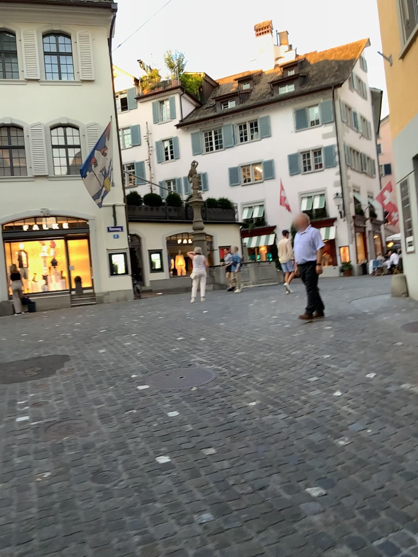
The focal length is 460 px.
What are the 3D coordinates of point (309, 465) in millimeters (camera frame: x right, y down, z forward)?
(602, 1150, 2764)

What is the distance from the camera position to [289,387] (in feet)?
13.6

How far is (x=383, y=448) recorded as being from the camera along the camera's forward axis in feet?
9.57

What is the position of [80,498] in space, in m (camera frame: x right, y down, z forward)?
(-0.69, 1.23, 2.53)

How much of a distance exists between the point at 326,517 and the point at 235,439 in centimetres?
98

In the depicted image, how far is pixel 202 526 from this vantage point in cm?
225

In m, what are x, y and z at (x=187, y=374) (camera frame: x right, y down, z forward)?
(-0.21, 1.05, 4.79)

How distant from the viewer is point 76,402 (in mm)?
4117

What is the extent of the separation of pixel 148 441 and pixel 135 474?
435 mm

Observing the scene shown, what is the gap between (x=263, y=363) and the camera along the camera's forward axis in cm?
496

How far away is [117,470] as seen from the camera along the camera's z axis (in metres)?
2.82

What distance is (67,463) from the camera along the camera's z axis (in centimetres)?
294

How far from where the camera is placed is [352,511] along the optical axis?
2312mm

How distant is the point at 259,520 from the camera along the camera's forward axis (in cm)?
229
